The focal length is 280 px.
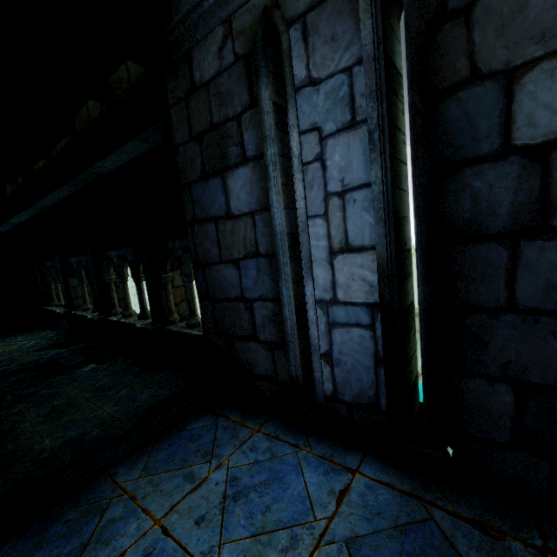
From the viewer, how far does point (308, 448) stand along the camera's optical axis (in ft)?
8.02

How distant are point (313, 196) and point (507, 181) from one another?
128cm

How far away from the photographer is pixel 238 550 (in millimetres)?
1688

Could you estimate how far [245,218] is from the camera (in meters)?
2.84

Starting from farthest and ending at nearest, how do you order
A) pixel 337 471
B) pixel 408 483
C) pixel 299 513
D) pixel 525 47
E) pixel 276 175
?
1. pixel 276 175
2. pixel 337 471
3. pixel 408 483
4. pixel 299 513
5. pixel 525 47

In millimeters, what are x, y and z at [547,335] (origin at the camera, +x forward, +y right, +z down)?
(1616, 1563, 331)

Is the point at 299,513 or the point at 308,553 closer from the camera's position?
the point at 308,553

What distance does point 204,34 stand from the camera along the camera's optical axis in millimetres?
2736

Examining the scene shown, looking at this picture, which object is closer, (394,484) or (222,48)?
(394,484)

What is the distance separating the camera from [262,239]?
9.04ft

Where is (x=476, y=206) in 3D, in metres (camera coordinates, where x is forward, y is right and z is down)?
(1.71, 1.21, -0.44)

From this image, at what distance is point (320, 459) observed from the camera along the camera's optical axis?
7.56 feet

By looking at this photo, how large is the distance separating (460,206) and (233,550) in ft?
8.34

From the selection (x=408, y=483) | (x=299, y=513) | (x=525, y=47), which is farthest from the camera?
(x=408, y=483)

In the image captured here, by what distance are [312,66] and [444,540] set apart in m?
3.29

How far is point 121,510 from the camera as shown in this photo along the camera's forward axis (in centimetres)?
205

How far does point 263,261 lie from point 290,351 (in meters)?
0.93

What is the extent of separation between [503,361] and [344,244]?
1297 millimetres

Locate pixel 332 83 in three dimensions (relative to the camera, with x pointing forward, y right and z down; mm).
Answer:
(2111, 406, -1475)

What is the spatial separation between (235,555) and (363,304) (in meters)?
1.83

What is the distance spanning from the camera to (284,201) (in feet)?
8.50

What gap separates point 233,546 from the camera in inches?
67.6

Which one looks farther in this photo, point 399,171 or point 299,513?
point 399,171
